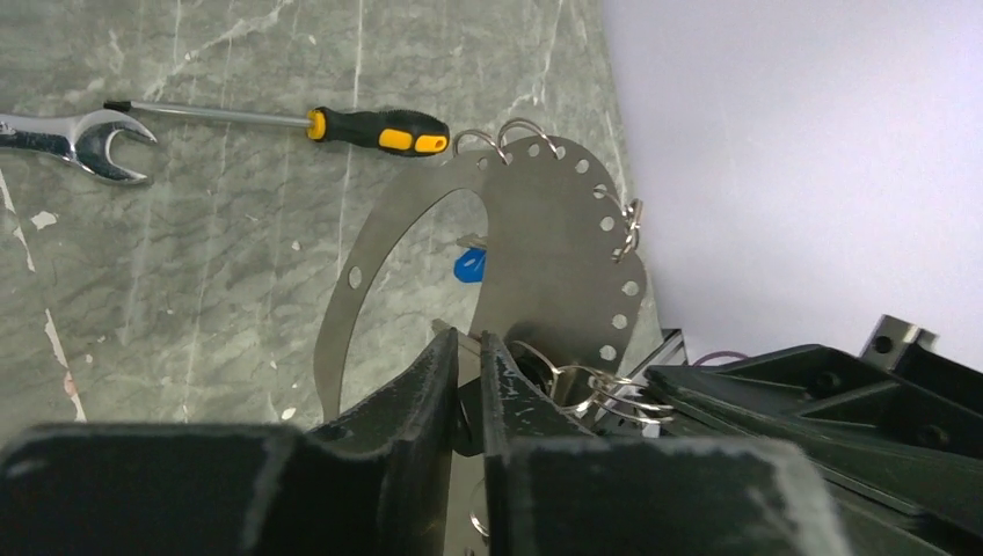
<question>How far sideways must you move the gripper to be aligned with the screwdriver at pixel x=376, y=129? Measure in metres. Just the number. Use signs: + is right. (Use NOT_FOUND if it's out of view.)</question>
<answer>-0.067</answer>
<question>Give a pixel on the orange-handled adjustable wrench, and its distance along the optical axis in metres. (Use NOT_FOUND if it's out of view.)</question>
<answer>NOT_FOUND</answer>
